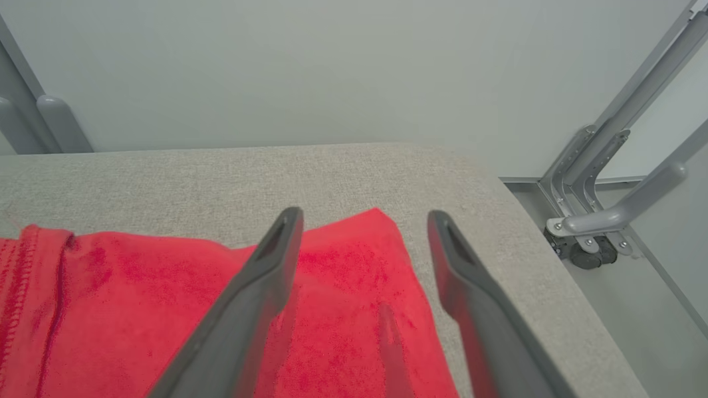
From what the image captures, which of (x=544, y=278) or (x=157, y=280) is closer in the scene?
(x=157, y=280)

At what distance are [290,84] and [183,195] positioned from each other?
33.8cm

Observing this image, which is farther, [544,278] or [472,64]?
[472,64]

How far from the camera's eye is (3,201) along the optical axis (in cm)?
22.1

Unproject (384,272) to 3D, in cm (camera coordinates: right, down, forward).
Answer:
(1.8, 4.3, 18.9)

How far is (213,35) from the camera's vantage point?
0.454 meters

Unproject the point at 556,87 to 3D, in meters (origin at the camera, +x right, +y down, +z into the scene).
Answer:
(0.382, -0.211, 0.596)

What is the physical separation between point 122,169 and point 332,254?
0.193 m

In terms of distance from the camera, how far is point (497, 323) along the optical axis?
0.066 m

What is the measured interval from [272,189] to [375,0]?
13.43 inches

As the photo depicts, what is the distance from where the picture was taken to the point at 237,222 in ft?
0.758

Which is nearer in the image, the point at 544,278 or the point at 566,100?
the point at 544,278

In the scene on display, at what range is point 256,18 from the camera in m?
0.448

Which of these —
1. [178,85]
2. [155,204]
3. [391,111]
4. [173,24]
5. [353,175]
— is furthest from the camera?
[391,111]

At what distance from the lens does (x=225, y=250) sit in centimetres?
16.9

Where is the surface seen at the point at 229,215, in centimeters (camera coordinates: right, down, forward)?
(-8.8, 1.2, 23.6)

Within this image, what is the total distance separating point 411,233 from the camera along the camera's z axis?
0.822 feet

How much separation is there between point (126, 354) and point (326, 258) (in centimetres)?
9.7

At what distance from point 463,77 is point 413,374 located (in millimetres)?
537

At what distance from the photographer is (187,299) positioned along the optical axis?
0.147 m

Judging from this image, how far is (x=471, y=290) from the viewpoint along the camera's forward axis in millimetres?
74

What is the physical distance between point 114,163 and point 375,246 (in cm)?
22.6

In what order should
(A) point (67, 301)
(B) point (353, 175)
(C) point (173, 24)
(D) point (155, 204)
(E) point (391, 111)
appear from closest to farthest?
1. (A) point (67, 301)
2. (D) point (155, 204)
3. (B) point (353, 175)
4. (C) point (173, 24)
5. (E) point (391, 111)
